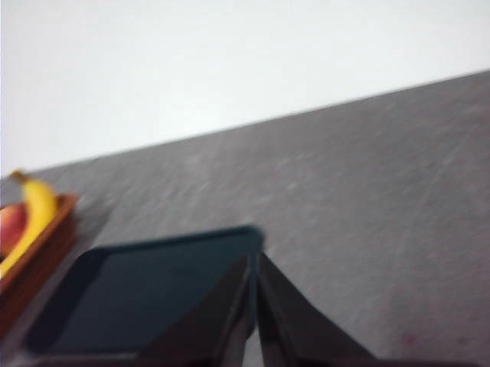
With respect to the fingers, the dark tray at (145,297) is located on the left.
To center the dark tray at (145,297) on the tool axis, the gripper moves 120 mm left and 193 mm down.
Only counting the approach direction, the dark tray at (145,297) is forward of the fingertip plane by 216 mm.
